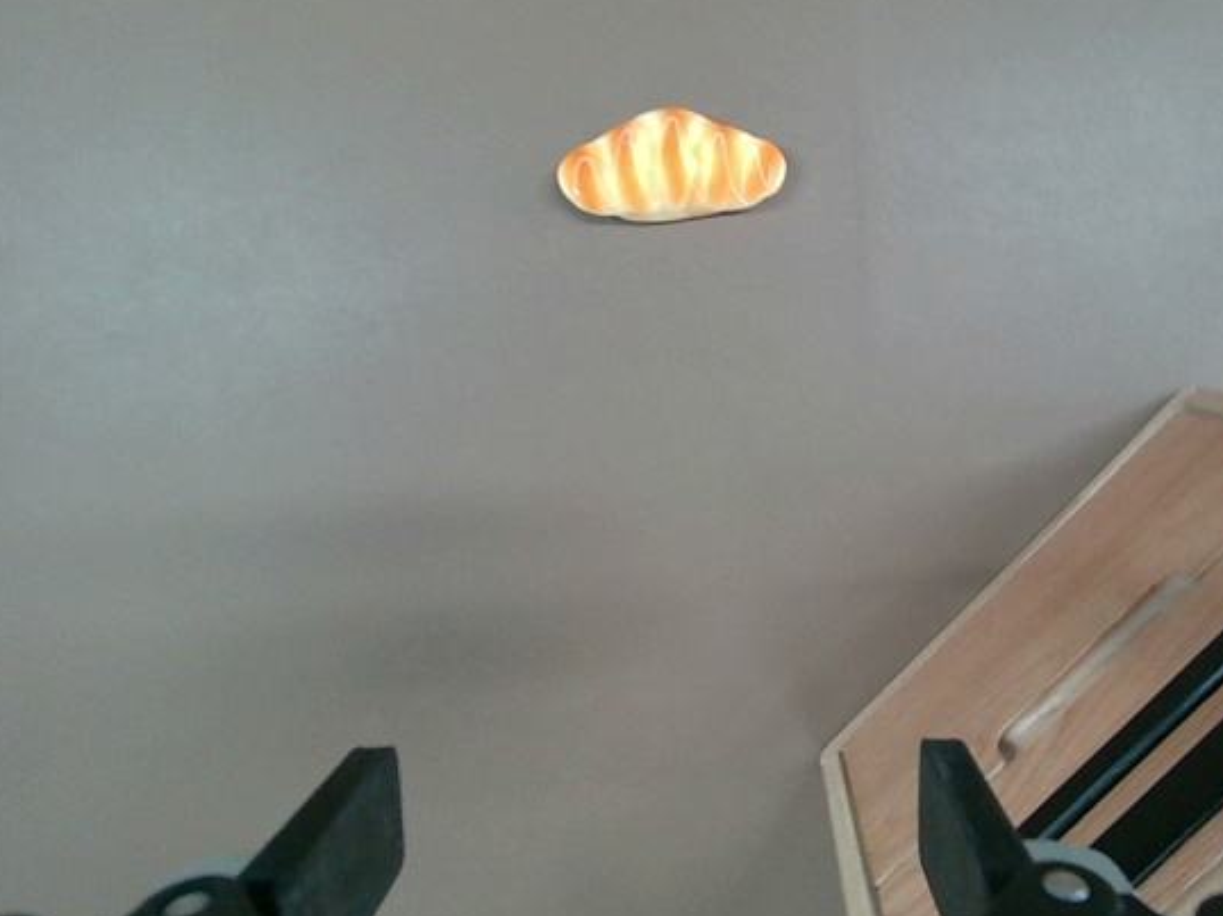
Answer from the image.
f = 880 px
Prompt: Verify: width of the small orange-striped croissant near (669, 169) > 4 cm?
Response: yes

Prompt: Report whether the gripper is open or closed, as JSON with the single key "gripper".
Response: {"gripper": "open"}

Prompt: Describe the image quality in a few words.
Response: slightly soft and grainy, evenly lit

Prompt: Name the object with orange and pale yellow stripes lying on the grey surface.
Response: a toy croissant

